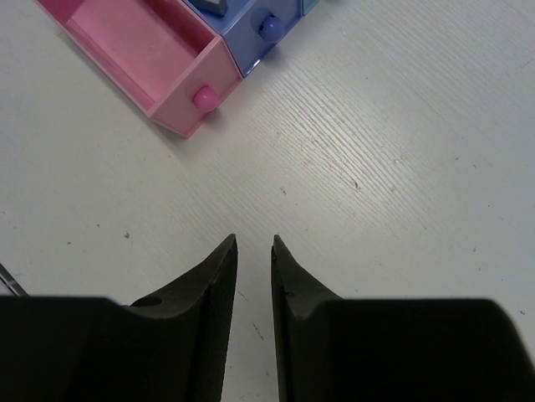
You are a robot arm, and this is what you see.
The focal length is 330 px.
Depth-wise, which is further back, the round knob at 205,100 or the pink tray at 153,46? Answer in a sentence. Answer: Checking the round knob at 205,100 against the pink tray at 153,46, the farther from the camera turns out to be the pink tray.
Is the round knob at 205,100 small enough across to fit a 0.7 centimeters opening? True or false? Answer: False.
